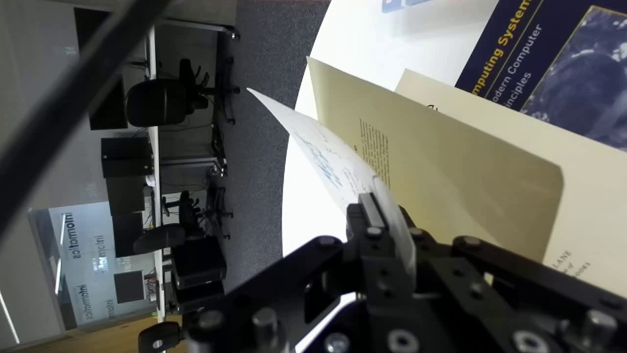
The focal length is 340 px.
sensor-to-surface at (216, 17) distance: 3.14 m.
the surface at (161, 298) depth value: 4.57 m.
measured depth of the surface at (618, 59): 0.20 m.
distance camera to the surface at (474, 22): 0.34 m.
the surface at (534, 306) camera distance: 0.10 m.
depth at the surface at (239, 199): 3.47 m.
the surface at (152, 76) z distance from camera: 2.90 m.
